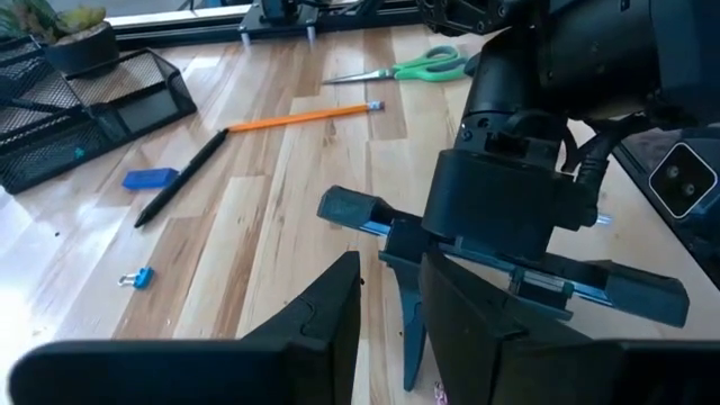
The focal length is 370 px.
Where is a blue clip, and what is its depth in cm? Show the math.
Location: (138, 277)
Endpoints: (123, 286), (152, 274)
Span in the image = sqrt((152 - 123)**2 + (286 - 274)**2) = 31 px
True span ~ 2.4 cm
Depth = focal length * true span / span in the image = 370 * 2.4 / 31 = 28.6 cm
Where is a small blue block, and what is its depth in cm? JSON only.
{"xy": [149, 178], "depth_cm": 34.6}
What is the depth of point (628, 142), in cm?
32.1
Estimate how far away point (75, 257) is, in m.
0.29
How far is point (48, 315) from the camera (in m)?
0.26
